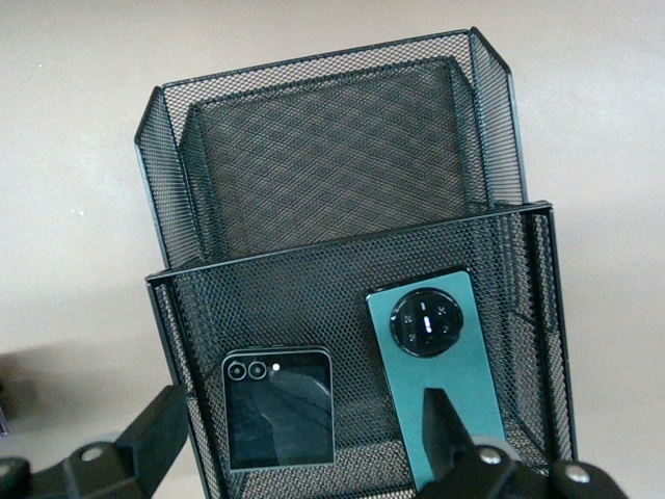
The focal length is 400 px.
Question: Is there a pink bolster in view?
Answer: No.

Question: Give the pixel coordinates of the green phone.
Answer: (441, 343)

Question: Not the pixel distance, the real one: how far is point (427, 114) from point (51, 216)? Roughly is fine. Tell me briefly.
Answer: The direct distance between point (427, 114) and point (51, 216) works out to 37 cm.

